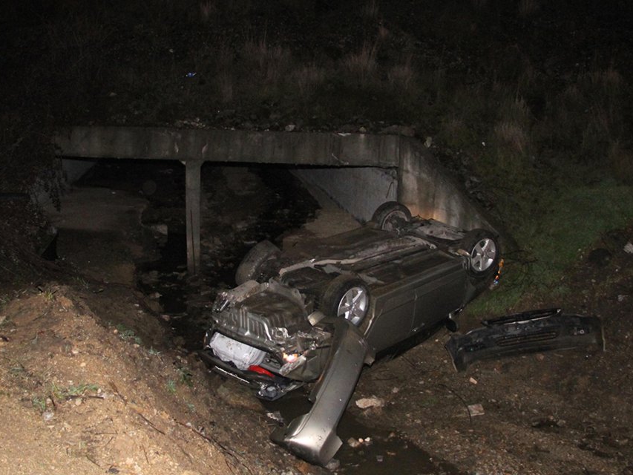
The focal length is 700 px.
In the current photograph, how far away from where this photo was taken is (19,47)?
16692 mm

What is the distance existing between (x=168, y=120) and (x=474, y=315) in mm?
6966

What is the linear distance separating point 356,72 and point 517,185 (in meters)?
4.57

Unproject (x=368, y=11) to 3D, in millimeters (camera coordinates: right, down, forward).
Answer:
(1330, -5786, 17940)

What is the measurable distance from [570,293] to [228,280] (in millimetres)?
5733

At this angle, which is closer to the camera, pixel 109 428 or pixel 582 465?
pixel 109 428

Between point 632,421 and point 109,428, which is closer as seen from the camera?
point 109,428

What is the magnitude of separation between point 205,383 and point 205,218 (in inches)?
308

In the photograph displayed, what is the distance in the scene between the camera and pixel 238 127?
13.2 meters

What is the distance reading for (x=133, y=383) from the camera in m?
6.50

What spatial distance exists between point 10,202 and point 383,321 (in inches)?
313

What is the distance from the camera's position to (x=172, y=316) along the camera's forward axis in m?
10.9

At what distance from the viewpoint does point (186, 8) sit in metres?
18.1

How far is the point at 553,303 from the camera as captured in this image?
1008 centimetres

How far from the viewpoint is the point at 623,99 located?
44.2 ft

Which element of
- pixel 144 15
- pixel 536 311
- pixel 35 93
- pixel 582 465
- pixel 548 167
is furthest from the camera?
pixel 144 15

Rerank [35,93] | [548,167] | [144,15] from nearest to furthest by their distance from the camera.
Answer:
[548,167] → [35,93] → [144,15]

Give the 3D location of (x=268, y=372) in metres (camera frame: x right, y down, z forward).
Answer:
(-0.51, 1.43, 7.42)

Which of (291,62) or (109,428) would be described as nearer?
(109,428)

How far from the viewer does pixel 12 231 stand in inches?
454

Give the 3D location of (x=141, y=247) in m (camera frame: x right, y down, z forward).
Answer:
(-3.47, 0.20, 13.89)

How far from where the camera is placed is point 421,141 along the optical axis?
1294 cm

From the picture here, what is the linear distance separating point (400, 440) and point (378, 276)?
1895mm
